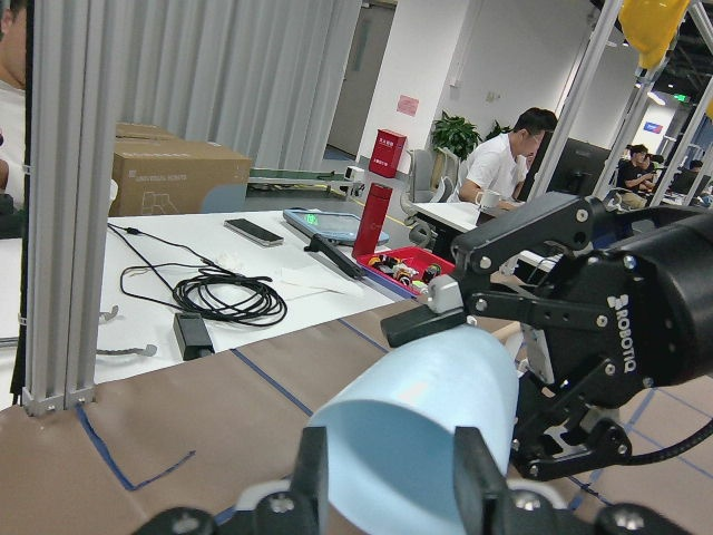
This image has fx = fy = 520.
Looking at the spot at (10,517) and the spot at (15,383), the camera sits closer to the spot at (10,517).
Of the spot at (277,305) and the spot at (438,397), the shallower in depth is the spot at (438,397).
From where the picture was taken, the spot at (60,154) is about 44.9 cm away.
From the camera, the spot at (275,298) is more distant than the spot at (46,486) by 63.2 cm.
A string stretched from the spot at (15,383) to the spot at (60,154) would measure 27.1 cm.
